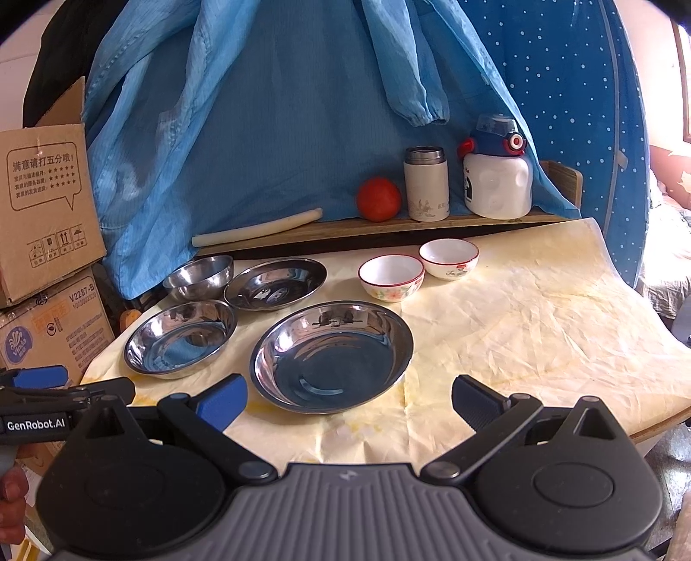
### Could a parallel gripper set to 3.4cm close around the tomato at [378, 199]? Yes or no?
no

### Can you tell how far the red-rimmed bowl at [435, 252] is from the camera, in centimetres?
47.3

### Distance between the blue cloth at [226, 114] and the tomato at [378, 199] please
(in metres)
0.294

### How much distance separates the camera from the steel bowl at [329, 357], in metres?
0.336

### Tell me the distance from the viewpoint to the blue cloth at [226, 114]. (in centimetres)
44.2

